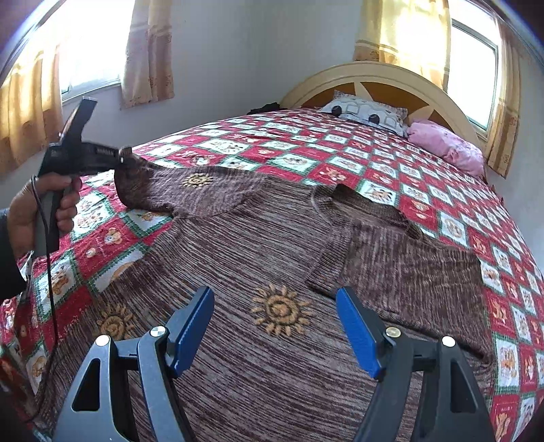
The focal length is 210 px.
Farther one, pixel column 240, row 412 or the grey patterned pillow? grey patterned pillow
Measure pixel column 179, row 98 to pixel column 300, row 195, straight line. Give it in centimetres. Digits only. 151
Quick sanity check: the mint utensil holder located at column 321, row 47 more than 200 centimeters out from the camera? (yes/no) Not in view.
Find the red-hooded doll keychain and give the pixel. Not in frame.
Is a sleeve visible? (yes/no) Yes.
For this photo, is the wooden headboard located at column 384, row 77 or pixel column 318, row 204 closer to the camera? pixel column 318, row 204
